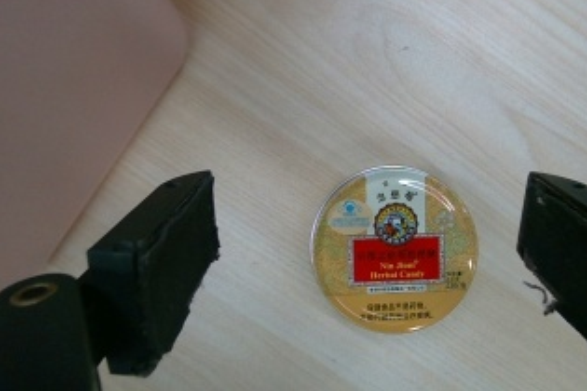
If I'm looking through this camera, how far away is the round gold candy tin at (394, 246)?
I'd estimate 16.7 centimetres.

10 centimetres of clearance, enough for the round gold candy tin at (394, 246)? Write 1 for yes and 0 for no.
1

